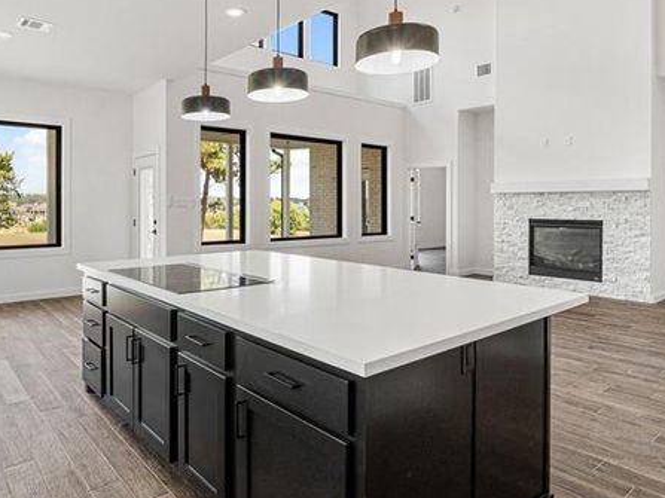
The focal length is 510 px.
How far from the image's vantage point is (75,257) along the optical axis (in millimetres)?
6292

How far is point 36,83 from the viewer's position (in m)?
5.64

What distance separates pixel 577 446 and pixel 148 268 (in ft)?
8.19

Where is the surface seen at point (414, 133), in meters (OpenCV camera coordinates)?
(1.39, -2.21, 9.74)

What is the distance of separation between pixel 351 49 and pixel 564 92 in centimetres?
460

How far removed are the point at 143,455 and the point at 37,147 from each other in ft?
16.3

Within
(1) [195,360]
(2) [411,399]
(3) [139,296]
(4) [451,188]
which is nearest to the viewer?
(2) [411,399]

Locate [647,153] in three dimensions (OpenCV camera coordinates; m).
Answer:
(3.43, -1.14, 6.49)

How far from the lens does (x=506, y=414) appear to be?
210 centimetres

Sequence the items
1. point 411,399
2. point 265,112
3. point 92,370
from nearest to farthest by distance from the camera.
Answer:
point 411,399 < point 92,370 < point 265,112

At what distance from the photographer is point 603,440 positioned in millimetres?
3141

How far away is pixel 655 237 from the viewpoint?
6.72 metres

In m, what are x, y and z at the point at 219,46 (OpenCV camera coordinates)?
(-1.17, -2.06, 4.84)

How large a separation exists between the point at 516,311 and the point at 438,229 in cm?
1024

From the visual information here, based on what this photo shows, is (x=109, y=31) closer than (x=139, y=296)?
No

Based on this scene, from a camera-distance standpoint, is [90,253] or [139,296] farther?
[90,253]

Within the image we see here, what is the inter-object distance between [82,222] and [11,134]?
4.70 ft

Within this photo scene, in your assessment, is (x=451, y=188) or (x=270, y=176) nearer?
(x=270, y=176)

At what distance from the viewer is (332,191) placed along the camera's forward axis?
8.75 m

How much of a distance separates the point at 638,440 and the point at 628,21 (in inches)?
206

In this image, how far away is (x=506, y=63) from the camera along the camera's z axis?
7.40 metres

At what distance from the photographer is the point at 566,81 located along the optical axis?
695cm

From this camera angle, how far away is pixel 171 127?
603 centimetres
